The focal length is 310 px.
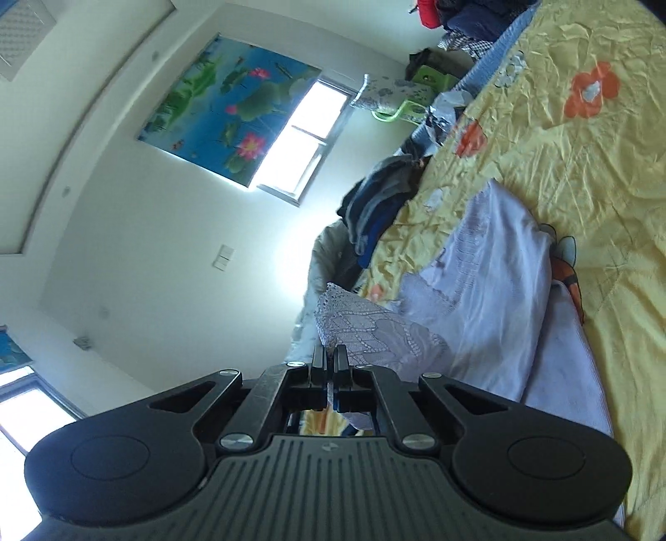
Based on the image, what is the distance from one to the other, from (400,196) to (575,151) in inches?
20.94

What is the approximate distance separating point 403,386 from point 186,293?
7.473 feet

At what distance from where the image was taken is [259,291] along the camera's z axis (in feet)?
7.08

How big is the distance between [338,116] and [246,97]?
769 millimetres

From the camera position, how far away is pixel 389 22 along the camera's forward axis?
1.84 m

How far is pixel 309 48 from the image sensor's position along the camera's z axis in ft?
7.19

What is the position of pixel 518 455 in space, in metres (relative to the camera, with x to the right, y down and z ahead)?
(0.039, 0.036, 0.048)

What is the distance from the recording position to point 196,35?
2.05 m

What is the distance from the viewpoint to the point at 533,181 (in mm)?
284

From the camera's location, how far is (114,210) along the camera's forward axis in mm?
2012

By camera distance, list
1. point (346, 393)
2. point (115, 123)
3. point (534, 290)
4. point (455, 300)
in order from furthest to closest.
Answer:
point (115, 123)
point (455, 300)
point (534, 290)
point (346, 393)

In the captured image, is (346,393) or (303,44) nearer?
(346,393)

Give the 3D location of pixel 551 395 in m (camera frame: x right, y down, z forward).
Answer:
(0.155, 0.081, 0.164)

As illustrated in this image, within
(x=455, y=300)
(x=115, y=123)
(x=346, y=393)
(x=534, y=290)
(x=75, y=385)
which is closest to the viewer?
(x=346, y=393)

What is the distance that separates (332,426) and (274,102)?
7.771ft

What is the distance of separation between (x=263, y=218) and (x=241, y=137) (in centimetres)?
68.2

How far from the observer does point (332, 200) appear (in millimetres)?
2219

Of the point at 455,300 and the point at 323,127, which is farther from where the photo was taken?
the point at 323,127

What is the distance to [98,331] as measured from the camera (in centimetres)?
198.6

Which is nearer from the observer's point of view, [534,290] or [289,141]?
[534,290]

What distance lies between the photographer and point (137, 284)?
2.04 meters

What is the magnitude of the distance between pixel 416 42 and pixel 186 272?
2616 mm

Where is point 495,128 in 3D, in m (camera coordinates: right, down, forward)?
(0.275, -0.248, 0.413)
